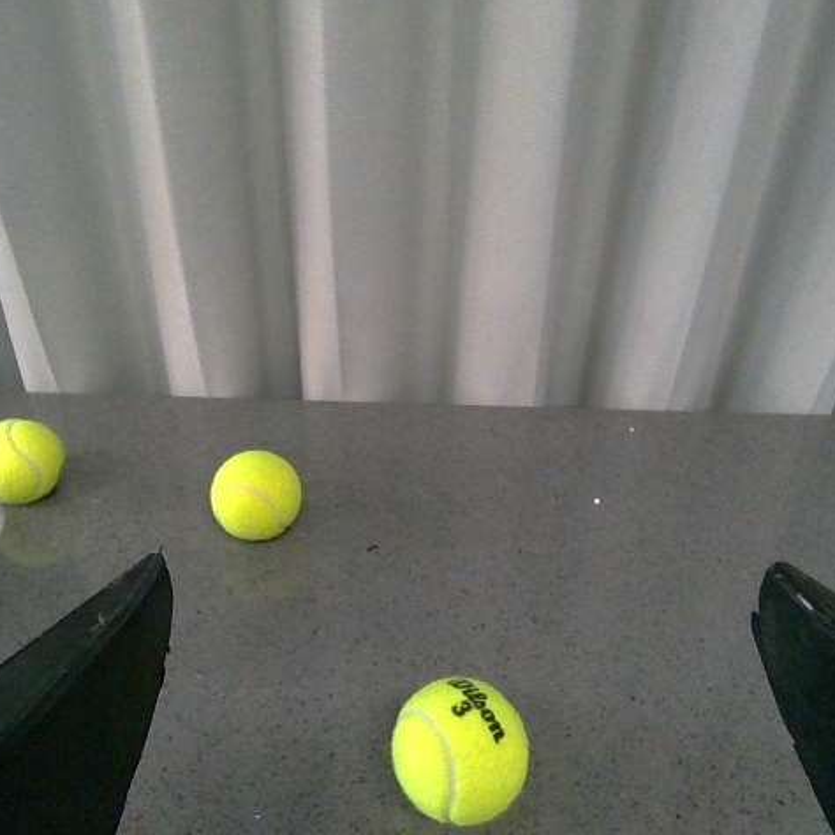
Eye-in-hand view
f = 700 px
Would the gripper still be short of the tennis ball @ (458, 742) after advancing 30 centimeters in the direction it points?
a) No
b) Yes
a
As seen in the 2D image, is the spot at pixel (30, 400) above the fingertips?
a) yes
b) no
a
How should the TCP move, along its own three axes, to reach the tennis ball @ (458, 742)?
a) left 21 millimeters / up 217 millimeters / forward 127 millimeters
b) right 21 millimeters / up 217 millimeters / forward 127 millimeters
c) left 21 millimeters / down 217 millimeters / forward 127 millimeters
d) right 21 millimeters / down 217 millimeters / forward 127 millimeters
d
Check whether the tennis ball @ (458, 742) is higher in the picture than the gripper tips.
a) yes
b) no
b
